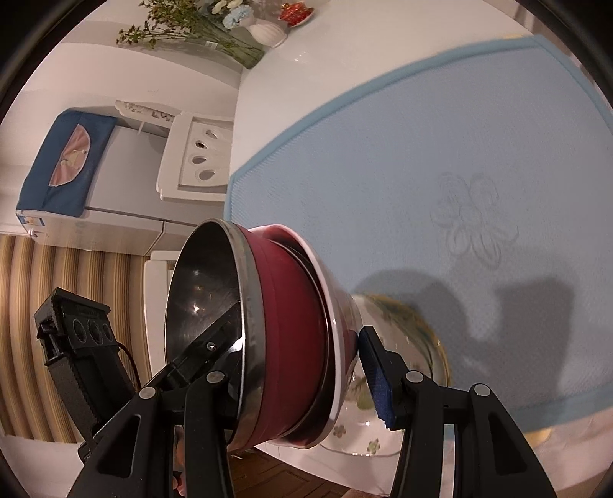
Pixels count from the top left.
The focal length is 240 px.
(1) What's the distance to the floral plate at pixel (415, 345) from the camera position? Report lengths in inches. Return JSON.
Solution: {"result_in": 7.3}
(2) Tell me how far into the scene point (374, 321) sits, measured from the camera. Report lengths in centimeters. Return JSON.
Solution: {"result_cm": 21.0}
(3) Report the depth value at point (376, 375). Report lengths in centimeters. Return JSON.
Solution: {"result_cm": 8.3}
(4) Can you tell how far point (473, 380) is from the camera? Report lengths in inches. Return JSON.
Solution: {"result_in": 7.2}
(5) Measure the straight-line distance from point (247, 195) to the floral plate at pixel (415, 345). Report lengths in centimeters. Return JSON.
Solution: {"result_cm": 40.6}
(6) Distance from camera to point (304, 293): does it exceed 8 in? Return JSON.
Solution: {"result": false}
